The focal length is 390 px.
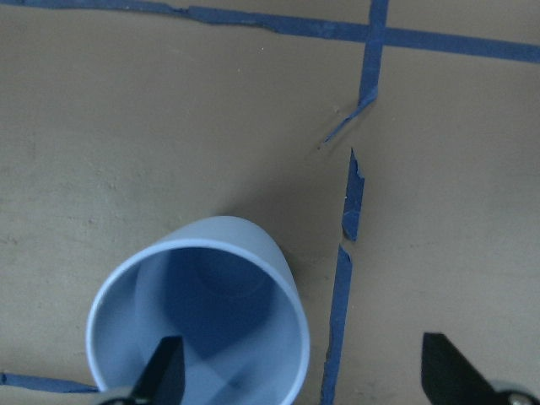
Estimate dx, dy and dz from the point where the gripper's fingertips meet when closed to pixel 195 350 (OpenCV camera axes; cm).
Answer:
(-5.0, 1.4, 3.1)

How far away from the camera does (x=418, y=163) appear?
226 mm

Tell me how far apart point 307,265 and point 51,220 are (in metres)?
0.16

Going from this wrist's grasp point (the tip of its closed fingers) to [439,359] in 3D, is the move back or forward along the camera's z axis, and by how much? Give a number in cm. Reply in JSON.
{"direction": "back", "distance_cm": 2.9}

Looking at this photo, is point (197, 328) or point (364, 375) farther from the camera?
point (364, 375)

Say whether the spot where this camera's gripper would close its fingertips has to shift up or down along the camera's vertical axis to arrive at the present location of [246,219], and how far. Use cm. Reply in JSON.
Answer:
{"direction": "up", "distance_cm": 4.8}

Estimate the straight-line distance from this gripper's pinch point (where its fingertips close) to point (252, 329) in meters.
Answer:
0.06

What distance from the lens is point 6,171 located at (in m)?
0.23

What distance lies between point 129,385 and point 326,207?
0.14 m

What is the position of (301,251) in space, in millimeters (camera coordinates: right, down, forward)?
(16, 31, 235)

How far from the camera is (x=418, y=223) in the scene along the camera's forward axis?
0.760 ft

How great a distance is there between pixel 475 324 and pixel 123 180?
231mm

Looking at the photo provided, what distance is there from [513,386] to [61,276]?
0.961 feet

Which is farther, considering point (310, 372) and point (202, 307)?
point (310, 372)

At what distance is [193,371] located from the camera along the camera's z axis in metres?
0.18

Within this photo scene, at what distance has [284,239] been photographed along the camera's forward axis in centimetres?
23.4

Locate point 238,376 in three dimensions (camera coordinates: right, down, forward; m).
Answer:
(-0.016, 0.079, 0.175)

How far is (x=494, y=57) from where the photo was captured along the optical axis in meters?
0.22

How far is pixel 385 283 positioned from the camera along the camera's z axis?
23.7cm

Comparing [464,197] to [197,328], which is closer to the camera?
[197,328]

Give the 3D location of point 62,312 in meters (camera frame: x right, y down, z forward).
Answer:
(-0.134, 0.071, 0.244)

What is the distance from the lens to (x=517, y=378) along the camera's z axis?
245 millimetres

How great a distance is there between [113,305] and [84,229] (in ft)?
0.36

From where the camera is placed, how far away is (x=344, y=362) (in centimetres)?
24.5

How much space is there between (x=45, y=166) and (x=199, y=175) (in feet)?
0.30
